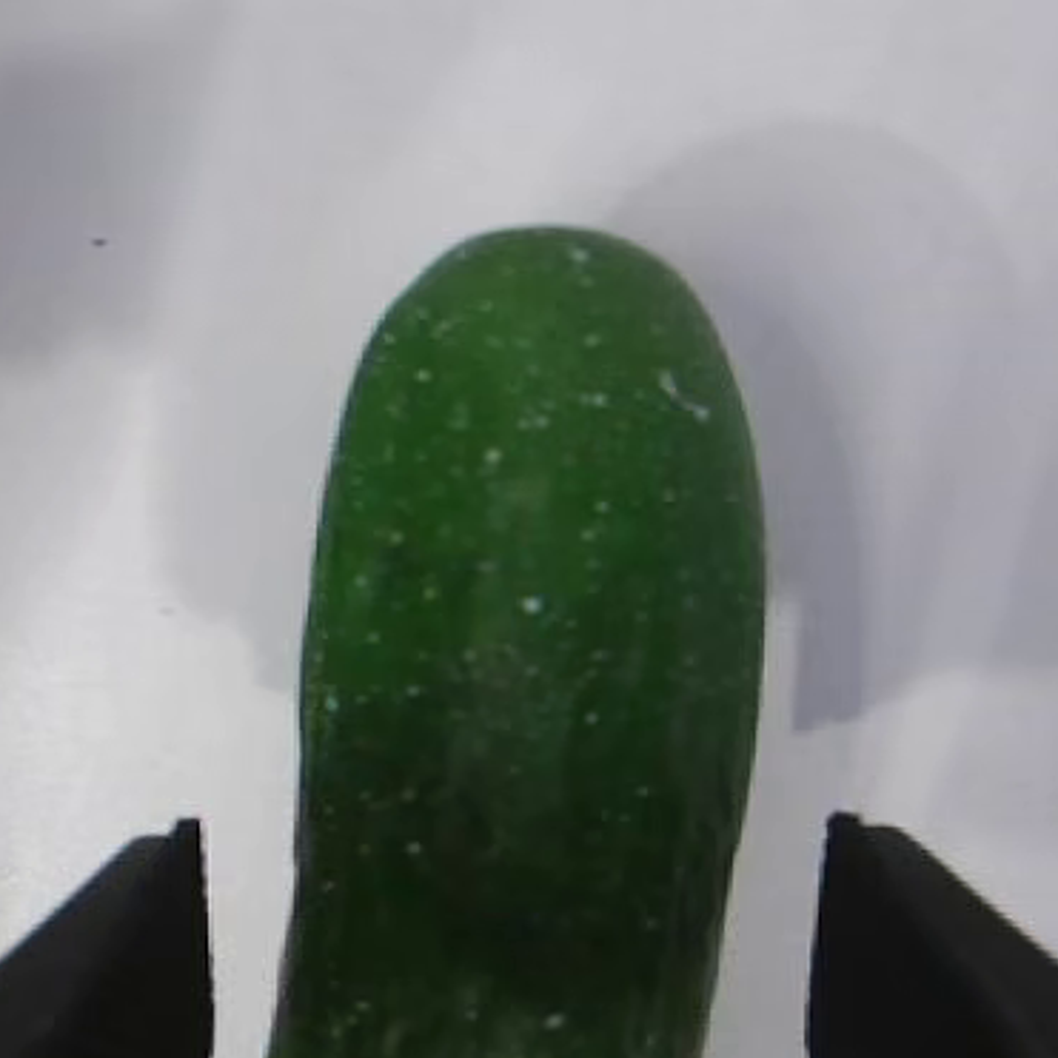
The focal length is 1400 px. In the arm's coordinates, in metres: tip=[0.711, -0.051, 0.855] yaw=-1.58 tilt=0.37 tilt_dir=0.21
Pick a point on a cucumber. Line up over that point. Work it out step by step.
Cucumber: pixel (526, 828)
Where the gripper would land: (503, 926)
Error right in the image: about 0.002 m
Error up in the image: about 0.009 m
Image right, in the arm's axes = (cos(yaw), sin(yaw)) = (cos(-1.58), sin(-1.58)) = (-0.009, -1.000)
Image up, in the arm's axes = (-sin(yaw), cos(yaw)) = (1.000, -0.009)
Move = error right * image right + error up * image up = 0.002 * (-0.009, -1.000) + 0.009 * (1.000, -0.009) = (0.009, -0.002) m
New position = tip + move = (0.711, -0.051) + (0.009, -0.002) = (0.720, -0.053) m
Length of the move = sqrt(0.009^2 + (-0.002)^2) = 0.009 m
Lined up already (within 0.02 m)? 0.009 < 0.02, so yes
